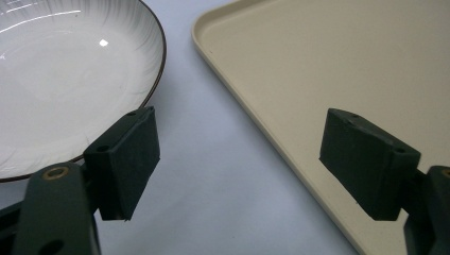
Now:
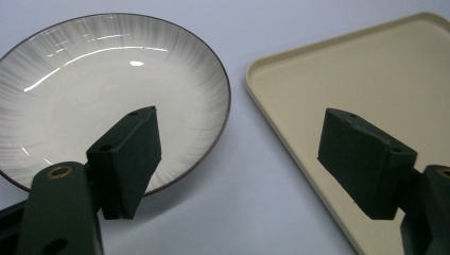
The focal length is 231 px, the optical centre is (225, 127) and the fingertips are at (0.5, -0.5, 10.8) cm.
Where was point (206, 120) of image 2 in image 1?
[144, 83]
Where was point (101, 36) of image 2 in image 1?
[24, 5]
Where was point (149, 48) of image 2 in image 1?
[82, 12]
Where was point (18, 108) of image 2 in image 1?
out of view
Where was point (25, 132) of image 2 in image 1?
out of view
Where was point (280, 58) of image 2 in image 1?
[233, 10]
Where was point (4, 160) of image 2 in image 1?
out of view
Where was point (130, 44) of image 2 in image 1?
[59, 9]
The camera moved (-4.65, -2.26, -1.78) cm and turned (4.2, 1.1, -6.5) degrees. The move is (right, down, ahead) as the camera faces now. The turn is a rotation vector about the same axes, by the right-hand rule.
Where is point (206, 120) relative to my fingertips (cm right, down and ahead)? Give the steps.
In image 1: (144, 83)
Lens distortion: small
Corrected for the turn = (144, 83) rotated by (-4.2, -1.1, 6.5) degrees = (145, 91)
Parallax in x = 145 - 206 = -61 px
Pixels from centre = 145 - 225 = -80 px
Depth = (focal length * move right - pixels from centre * move ahead) / parallax = (231 * (-4.65) - (-80) * (-1.78)) / (-61) = (-1074.15 - 142.4) / (-61) = -1216.55 / (-61) = 19.9 cm
Right of the camera = (x - centre x) * depth / focal length = (206 - 225) * 19.9 / 231 = -1.6 cm
Down from the camera = (y - centre y) * depth / focal length = (120 - 127) * 19.9 / 231 = -0.6 cm
From the fingertips = (right, down, depth) - fingertips = (-1.6, -0.6, 19.9) - (0.5, -0.5, 10.8) = (-2.1, -0.1, 9.1) cm
Between the fingers? no
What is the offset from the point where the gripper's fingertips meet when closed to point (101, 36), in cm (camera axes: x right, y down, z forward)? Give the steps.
In image 1: (24, 5)
Lens distortion: small
Corrected for the turn = (24, 5) rotated by (-4.2, -1.1, 6.5) degrees = (38, 3)
Parallax in x = 38 - 101 = -63 px
Pixels from centre = 38 - 225 = -187 px
Depth = (focal length * move right - pixels from centre * move ahead) / parallax = (231 * (-4.65) - (-187) * (-1.78)) / (-63) = (-1074.15 - 332.86) / (-63) = -1407.01 / (-63) = 22.3 cm
Right of the camera = (x - centre x) * depth / focal length = (101 - 225) * 22.3 / 231 = -12.0 cm
Down from the camera = (y - centre y) * depth / focal length = (36 - 127) * 22.3 / 231 = -8.8 cm
From the fingertips = (right, down, depth) - fingertips = (-12.0, -8.8, 22.3) - (0.5, -0.5, 10.8) = (-12.5, -8.3, 11.5) cm
Between the fingers? no
